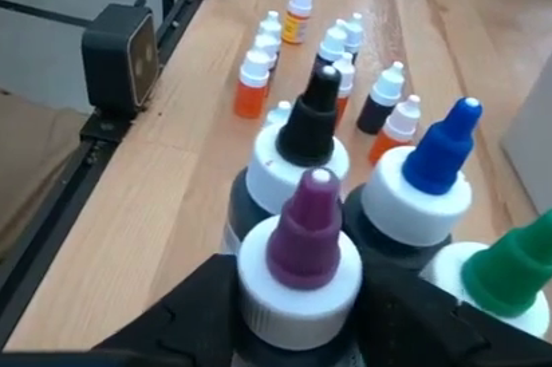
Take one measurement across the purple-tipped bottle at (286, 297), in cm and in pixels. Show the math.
Physical size ≈ 2.3 cm
Endpoints: (240, 294), (352, 302)
Apparent size = sqrt((352 - 240)^2 + (302 - 294)^2) = 112 px
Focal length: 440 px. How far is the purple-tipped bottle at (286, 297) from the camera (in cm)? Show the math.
Depth = focal length * physical size / apparent size = 440 * 2.3 / 112 = 9.0 cm
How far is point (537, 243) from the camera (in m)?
0.079
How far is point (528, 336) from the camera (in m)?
0.063
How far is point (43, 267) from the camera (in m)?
0.186
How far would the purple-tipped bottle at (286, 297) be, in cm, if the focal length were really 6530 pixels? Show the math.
Depth = focal length * physical size / apparent size = 6530 * 2.3 / 112 = 134.1 cm
